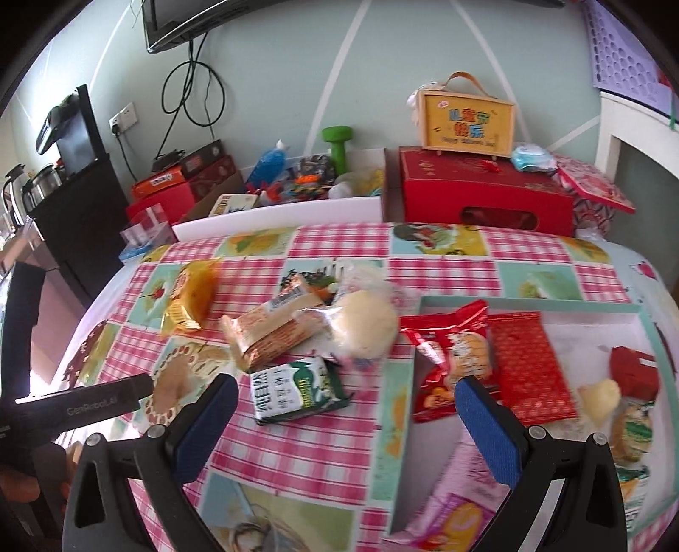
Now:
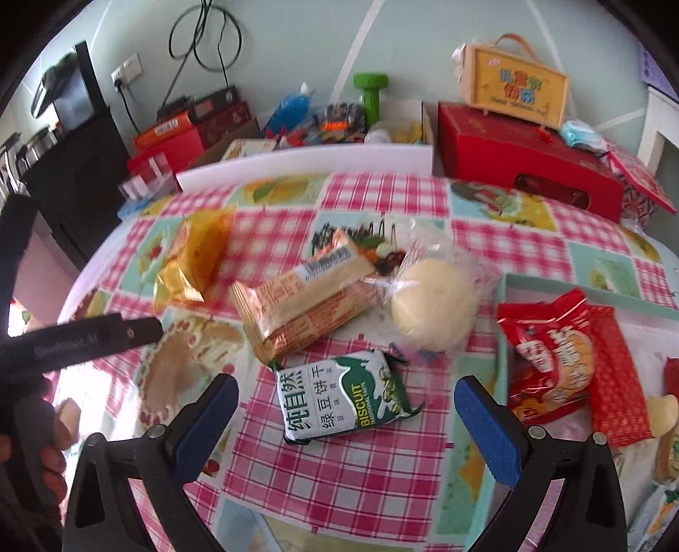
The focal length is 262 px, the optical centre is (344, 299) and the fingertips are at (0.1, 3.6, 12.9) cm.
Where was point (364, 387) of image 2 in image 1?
[307, 380]
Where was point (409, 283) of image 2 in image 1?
[338, 309]
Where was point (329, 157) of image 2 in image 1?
[297, 212]
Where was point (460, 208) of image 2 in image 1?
[398, 247]
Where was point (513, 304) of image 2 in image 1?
[414, 317]
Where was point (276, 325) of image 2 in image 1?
[250, 342]
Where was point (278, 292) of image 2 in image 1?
[251, 320]
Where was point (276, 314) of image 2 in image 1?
[250, 335]
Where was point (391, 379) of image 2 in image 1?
[327, 375]
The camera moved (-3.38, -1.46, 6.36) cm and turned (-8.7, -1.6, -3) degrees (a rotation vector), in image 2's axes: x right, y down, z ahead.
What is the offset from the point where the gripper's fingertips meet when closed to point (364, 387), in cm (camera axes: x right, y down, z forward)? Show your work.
Match in image 1: (307, 380)
Lens distortion: small
With the camera's turn undone = (307, 380) rotated by (8.7, 1.6, 3) degrees = (313, 336)
Shift in x = 313 − 364 = -51 px
Pixels from centre = 313 − 344 = -31 px
Depth = (focal length × move right − pixels from centre × move ahead) / shift = (262 × (-3.38) − (-31) × 6.36) / (-51) = (-885.56 − (-197.16)) / (-51) = -688.4 / (-51) = 13.5 cm
Right of the camera ≈ 1.1 cm
Down from the camera ≈ 4.7 cm
From the fingertips = (right, down, depth) − fingertips = (1.1, 4.7, 13.5) − (0.1, 3.6, 12.9) = (1.0, 1.1, 0.6) cm
If I closed now, would that point be between the fingertips? maybe
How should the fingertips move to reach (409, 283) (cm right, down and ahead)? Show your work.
Match in image 1: (338, 309)
Lens distortion: small
With the camera's turn undone = (338, 309) rotated by (8.7, 1.6, 3) degrees = (346, 269)
Shift in x = 346 − 409 = -63 px
Pixels from centre = 346 − 344 = 2 px
Depth = (focal length × move right − pixels from centre × move ahead) / shift = (262 × (-3.38) − 2 × 6.36) / (-63) = (-885.56 − 12.72) / (-63) = -898.28 / (-63) = 14.3 cm
Right of the camera = (x − centre x) × depth / focal length = (409 − 344) × 14.3 / 262 = 3.5 cm
Down from the camera = (y − centre y) × depth / focal length = (283 − 299) × 14.3 / 262 = -0.9 cm
From the fingertips = (right, down, depth) − fingertips = (3.5, -0.9, 14.3) − (0.1, 3.6, 12.9) = (3.4, -4.5, 1.4) cm
If I closed now, would that point be between the fingertips? no
